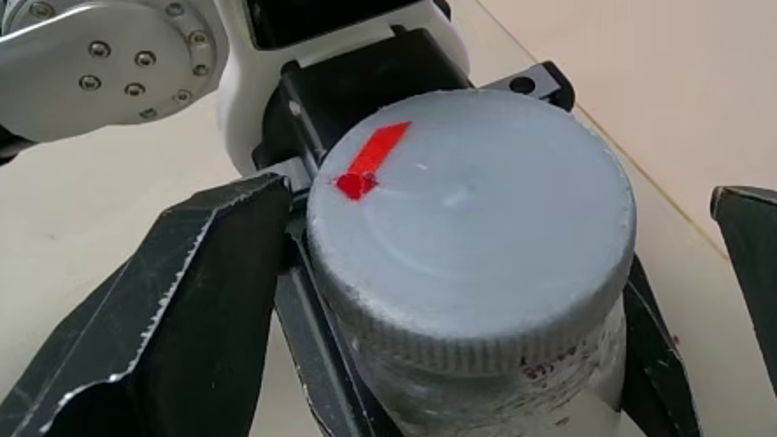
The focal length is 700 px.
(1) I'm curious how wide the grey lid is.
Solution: 4.5 centimeters
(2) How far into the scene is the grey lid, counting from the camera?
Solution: 9.3 centimeters
